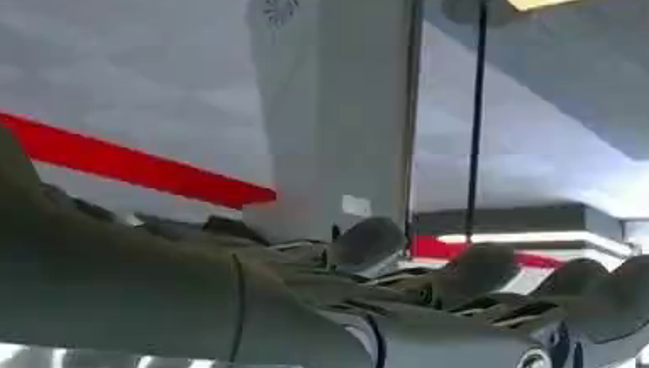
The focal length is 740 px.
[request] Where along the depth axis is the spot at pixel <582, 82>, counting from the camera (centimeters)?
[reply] Roughly 300.8 cm.
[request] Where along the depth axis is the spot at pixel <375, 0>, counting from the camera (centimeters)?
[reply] Roughly 135.0 cm.
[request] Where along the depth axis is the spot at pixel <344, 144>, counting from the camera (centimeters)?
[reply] Roughly 126.8 cm.
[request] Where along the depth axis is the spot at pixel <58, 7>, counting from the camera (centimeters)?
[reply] Roughly 277.7 cm.
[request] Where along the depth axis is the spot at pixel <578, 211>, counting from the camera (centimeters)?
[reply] Roughly 536.1 cm.
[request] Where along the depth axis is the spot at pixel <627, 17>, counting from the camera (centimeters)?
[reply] Roughly 238.2 cm.
